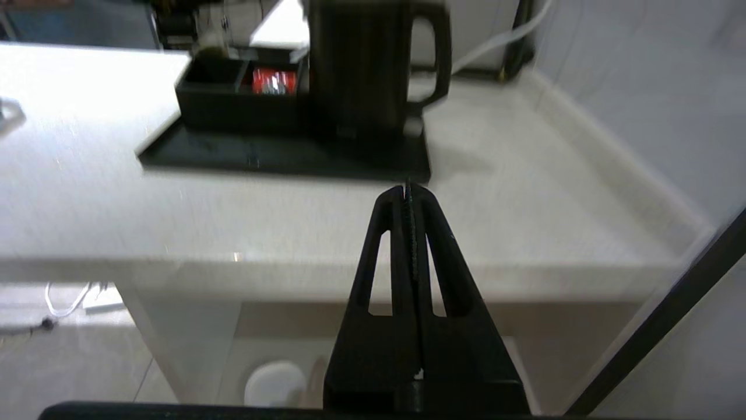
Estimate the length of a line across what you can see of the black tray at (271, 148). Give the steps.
Physical span ~ 35.3 cm
Opposite edges: (149, 144), (428, 155)
Span in pixels = sqrt((428 - 149)**2 + (155 - 144)**2) = 279 px
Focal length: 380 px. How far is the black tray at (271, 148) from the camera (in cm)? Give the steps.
Distance = focal length * physical span / span in pixels = 380 * 35.3 / 279 = 48.1 cm
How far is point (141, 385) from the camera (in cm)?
111.4
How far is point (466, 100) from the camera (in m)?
0.668
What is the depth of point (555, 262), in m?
0.375
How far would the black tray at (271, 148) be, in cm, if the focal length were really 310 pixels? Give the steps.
Distance = focal length * physical span / span in pixels = 310 * 35.3 / 279 = 39.2 cm
